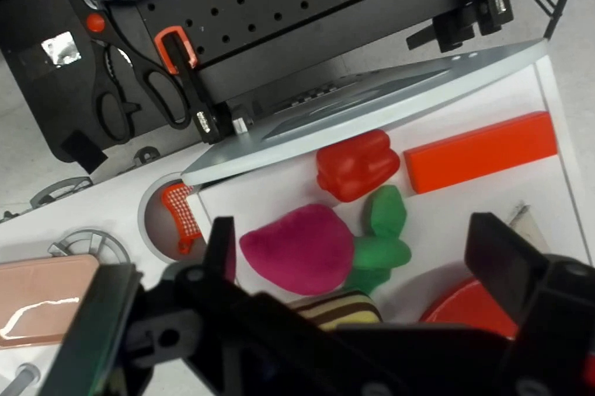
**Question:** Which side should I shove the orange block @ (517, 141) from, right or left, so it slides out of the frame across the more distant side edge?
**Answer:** right

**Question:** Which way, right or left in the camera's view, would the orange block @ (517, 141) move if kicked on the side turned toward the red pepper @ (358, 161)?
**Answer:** right

